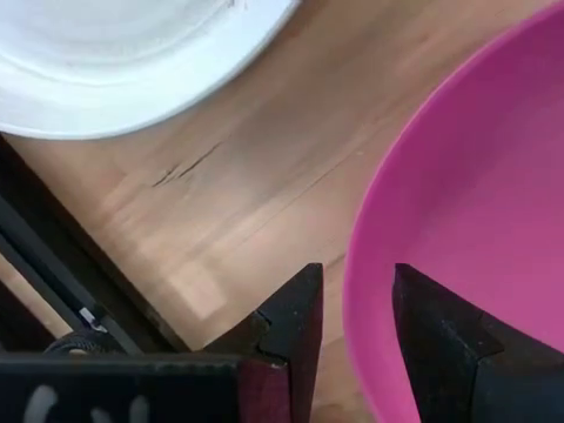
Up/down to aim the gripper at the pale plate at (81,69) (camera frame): up
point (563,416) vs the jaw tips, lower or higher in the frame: lower
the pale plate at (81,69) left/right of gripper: left
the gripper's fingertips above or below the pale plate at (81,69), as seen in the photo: below
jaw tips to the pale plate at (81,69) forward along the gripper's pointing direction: 0.05 metres
